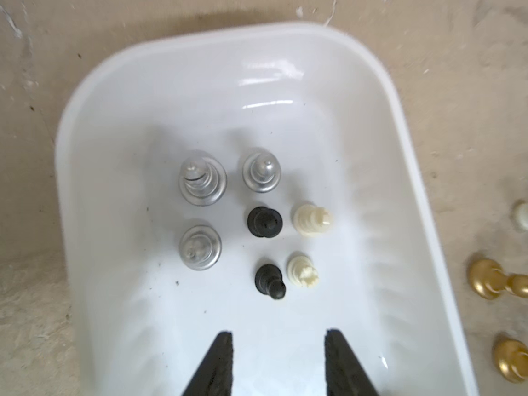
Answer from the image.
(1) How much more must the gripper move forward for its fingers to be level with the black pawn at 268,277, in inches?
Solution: Projected onto the approach axis, the distance from the fingertips to the black pawn at 268,277 comes to 3.0 inches.
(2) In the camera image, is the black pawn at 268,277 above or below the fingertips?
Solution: In the camera image, the black pawn at 268,277 is above the fingertips.
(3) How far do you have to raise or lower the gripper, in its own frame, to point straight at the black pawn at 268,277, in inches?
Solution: The up/down offset of the black pawn at 268,277 from the tool axis, in the gripper's frame, is 1.8 inches down.
